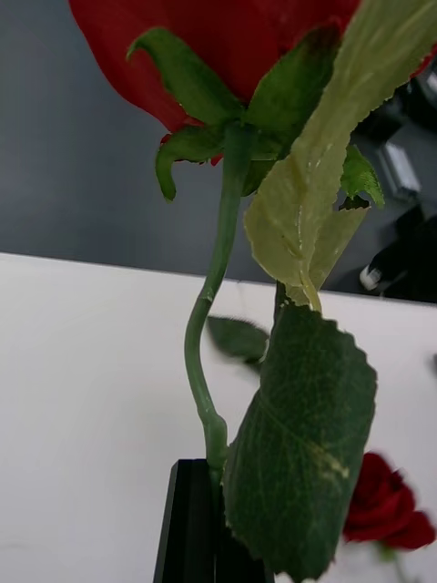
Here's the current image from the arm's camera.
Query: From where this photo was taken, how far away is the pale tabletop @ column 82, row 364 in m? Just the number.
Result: 0.311
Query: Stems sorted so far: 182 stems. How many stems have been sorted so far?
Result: 182 stems
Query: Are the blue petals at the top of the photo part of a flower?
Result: Yes, but the petals are red.
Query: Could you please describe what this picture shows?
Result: A red rose with a green stem and leaves is seen up close above a pale surface, with black gripper parts at the bottom edge and another red flower in the background.
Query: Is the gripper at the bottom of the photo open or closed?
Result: It appears closed.
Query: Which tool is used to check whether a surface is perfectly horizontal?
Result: A spirit level
